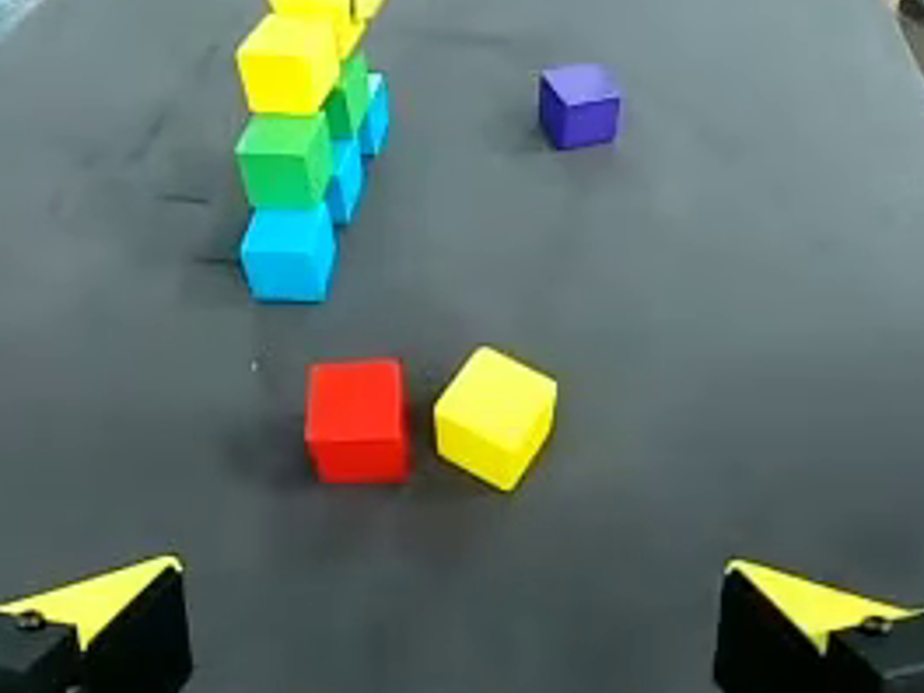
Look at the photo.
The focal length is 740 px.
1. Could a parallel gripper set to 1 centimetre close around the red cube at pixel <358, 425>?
no
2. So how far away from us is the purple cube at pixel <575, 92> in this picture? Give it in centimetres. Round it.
34 centimetres, roughly.
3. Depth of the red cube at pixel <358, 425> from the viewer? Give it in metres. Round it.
It's roughly 0.24 metres from the lens.
